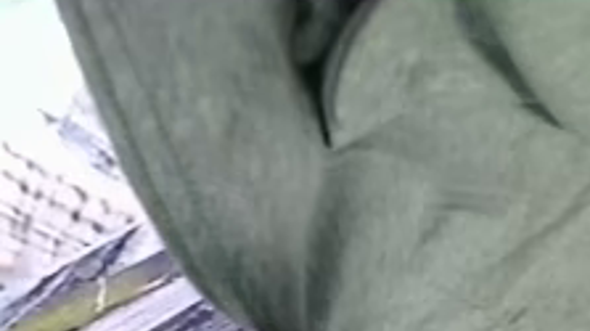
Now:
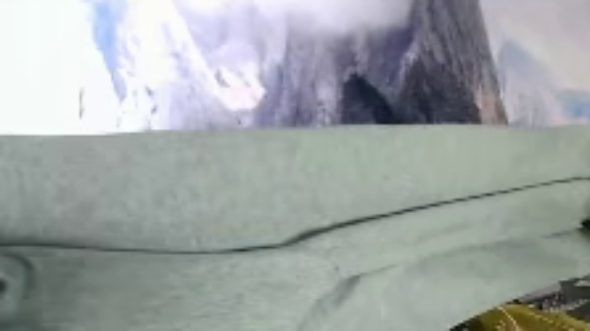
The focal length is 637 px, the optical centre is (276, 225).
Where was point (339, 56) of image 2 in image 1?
out of view
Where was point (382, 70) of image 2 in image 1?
out of view
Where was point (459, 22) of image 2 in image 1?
out of view
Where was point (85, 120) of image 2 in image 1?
out of view
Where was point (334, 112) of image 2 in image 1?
out of view
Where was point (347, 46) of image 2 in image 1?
out of view
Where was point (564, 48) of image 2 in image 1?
out of view
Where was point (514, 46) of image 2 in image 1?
out of view
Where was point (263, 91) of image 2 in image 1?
out of view
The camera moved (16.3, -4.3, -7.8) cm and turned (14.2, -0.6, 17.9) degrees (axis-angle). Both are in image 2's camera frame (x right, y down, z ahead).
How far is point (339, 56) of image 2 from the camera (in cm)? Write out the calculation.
Match in image 1: out of view, so can't triangulate
Depth by eye ≈ 49.7 cm
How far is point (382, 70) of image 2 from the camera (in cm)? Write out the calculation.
Match in image 1: out of view, so can't triangulate
Depth by eye ≈ 52.7 cm
